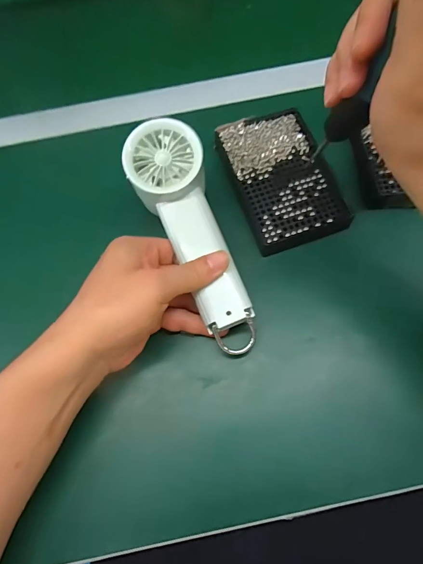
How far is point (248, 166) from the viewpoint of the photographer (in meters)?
0.347

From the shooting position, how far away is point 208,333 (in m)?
0.290

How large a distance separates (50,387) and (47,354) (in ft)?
0.080

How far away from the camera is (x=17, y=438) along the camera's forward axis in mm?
225

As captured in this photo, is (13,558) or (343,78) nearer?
(343,78)

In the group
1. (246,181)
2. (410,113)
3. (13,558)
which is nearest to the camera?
(410,113)

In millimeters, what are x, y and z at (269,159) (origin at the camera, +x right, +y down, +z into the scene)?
(57, -121, 350)

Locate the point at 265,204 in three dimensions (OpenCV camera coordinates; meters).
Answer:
(0.051, -0.074, 0.335)

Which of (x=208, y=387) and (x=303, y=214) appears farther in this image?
(x=303, y=214)

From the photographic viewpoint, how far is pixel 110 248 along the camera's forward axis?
0.263 m

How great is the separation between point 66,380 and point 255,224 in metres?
0.205

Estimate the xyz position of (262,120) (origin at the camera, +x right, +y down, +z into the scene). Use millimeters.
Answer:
(51, -163, 358)

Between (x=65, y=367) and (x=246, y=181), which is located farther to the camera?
(x=246, y=181)

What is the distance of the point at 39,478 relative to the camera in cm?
25.4

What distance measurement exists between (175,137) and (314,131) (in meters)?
0.152

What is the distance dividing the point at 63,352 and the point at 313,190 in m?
0.259

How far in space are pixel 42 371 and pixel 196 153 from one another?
0.638 feet

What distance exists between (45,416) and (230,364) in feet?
0.472

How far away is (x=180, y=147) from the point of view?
29.1cm

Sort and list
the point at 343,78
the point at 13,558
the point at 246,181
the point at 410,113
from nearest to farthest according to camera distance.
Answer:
the point at 410,113 < the point at 343,78 < the point at 13,558 < the point at 246,181

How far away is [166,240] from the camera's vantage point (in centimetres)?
29.2

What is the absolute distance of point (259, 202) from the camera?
33.6cm

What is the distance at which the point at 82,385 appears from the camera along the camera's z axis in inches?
9.97
